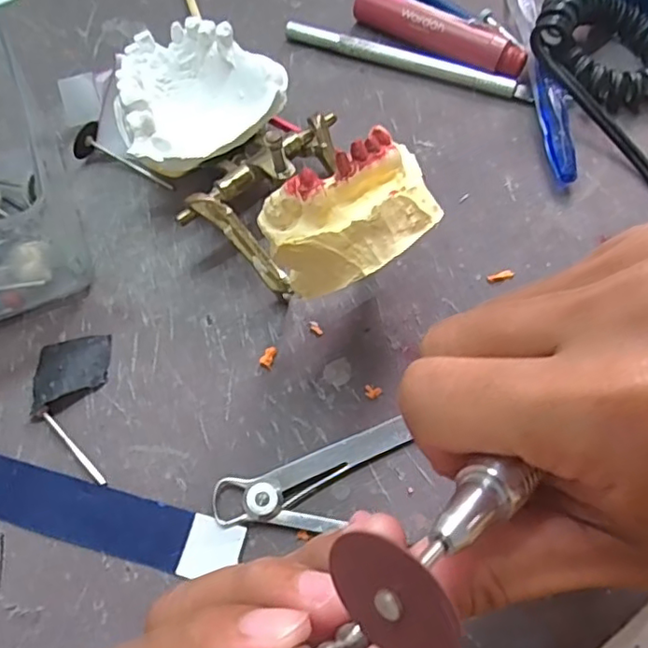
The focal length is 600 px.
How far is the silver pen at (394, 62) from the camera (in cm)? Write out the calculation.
Edges: (285, 29), (531, 94)
Actual size across the view: about 12.2 cm
Apparent size = sqrt((531 - 285)^2 + (94 - 29)^2) = 254 px
Distance from the camera = focal length * actual size / apparent size = 600 * 12.2 / 254 = 28.8 cm
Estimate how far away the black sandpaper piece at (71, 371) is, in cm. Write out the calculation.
Edges: (109, 335), (33, 419)
Actual size across the view: about 4.4 cm
Apparent size = sqrt((109 - 33)^2 + (419 - 335)^2) = 113 px
Distance from the camera = focal length * actual size / apparent size = 600 * 4.4 / 113 = 23.4 cm
